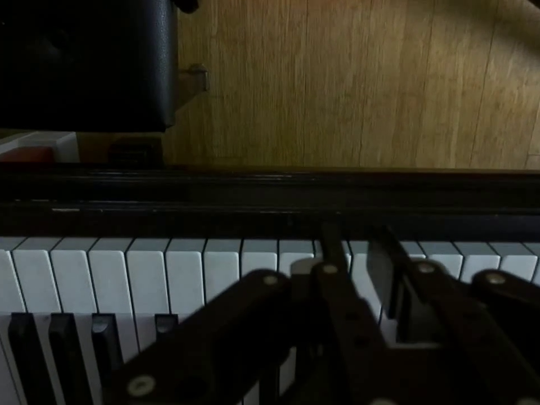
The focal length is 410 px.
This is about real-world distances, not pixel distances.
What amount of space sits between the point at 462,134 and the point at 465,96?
87mm

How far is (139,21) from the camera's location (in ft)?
1.506

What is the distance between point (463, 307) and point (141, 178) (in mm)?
255

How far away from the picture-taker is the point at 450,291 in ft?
0.364

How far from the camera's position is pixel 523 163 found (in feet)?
3.258

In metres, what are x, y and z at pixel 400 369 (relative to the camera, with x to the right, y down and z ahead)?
(0.025, 0.032, 0.078)

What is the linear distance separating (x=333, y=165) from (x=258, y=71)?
281 millimetres

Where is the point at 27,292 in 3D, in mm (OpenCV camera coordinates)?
(-156, 58, 269)

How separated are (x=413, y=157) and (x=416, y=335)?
94.0 centimetres

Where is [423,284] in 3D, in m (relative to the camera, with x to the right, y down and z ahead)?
(0.044, 0.023, 0.116)

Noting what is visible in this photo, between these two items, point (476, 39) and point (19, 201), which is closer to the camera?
point (19, 201)

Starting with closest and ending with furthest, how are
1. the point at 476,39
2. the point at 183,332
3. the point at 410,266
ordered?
the point at 183,332
the point at 410,266
the point at 476,39

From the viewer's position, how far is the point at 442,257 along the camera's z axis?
25.8 cm

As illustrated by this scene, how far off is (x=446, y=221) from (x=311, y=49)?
72.9 cm

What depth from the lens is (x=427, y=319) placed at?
0.335 ft

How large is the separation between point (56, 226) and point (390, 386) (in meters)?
0.256

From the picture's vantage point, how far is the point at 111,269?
263 mm

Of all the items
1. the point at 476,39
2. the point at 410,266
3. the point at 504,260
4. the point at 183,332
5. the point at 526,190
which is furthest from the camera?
the point at 476,39

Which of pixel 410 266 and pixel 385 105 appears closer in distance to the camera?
pixel 410 266

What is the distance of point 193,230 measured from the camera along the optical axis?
0.894 ft

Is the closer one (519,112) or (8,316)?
(8,316)

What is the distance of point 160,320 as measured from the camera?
276 mm

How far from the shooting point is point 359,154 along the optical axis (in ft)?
3.241
